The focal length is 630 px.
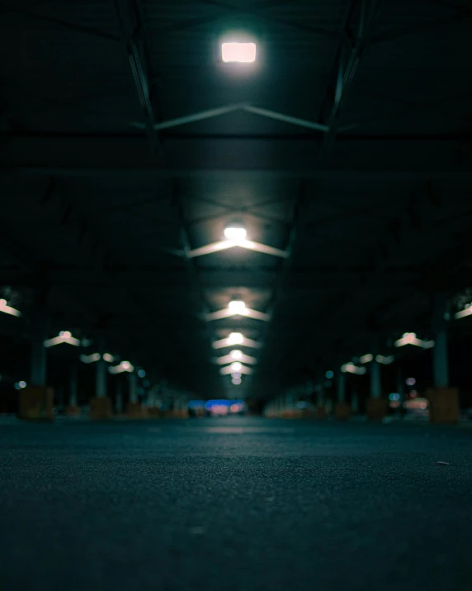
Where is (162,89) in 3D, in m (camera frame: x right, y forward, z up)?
(-1.36, 11.70, 3.83)

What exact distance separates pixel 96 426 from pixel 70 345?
22830mm

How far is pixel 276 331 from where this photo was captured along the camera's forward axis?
3791 cm

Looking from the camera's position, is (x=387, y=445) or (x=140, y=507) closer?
(x=140, y=507)

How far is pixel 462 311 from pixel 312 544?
100 feet

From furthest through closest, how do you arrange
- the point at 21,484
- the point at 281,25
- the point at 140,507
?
1. the point at 281,25
2. the point at 21,484
3. the point at 140,507

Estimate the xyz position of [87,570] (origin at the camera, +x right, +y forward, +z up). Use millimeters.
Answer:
(-393, 1655, -725)

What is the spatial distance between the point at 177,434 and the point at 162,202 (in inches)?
235

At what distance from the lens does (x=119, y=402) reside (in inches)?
3049

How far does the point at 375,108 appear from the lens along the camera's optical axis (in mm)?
12125

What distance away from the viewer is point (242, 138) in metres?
12.8

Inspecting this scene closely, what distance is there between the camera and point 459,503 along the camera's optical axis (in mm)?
2934

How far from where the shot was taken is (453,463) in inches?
211

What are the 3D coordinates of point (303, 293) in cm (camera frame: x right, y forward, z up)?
(301, 2811, 7)

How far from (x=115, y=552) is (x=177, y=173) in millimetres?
11237

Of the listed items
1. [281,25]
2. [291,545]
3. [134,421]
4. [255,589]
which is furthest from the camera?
[134,421]

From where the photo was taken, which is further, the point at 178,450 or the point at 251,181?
the point at 251,181

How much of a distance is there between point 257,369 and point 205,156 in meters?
50.4

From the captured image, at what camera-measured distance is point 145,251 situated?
21.3 metres

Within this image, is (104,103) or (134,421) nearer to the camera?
(104,103)

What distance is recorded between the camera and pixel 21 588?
1490mm

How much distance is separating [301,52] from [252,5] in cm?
163

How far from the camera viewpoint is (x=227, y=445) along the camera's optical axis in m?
8.58
